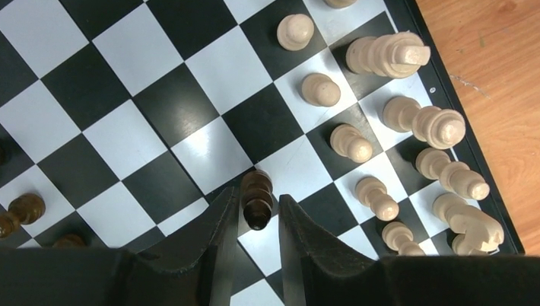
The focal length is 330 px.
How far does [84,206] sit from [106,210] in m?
0.012

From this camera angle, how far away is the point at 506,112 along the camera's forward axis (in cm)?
19.4

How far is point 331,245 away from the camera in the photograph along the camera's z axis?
3.33 inches

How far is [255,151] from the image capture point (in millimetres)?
173

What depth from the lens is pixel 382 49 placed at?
0.121m

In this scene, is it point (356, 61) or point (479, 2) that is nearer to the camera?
point (356, 61)

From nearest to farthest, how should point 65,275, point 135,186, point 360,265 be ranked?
point 65,275 < point 360,265 < point 135,186

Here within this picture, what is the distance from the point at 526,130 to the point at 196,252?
212 millimetres

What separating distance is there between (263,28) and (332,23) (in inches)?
1.31

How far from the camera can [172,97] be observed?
163mm

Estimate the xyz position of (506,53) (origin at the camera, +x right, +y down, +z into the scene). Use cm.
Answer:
(13.1, -5.5, 18.5)

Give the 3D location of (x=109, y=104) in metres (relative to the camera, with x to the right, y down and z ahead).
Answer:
(-0.081, -0.024, 0.161)

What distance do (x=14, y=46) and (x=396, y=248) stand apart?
0.723 feet

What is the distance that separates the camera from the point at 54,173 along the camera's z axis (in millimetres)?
169

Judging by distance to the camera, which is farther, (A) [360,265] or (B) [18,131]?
(B) [18,131]

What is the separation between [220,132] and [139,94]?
4.5 centimetres

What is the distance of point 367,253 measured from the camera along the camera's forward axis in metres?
0.195

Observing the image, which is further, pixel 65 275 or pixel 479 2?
pixel 479 2

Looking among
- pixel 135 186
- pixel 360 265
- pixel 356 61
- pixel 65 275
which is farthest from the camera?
pixel 135 186

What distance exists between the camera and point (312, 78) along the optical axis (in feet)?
0.520

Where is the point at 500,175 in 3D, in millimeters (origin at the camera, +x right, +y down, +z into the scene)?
(142, 14, 205)

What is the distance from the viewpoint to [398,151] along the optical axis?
0.178m

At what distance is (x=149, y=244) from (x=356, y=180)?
0.400 ft
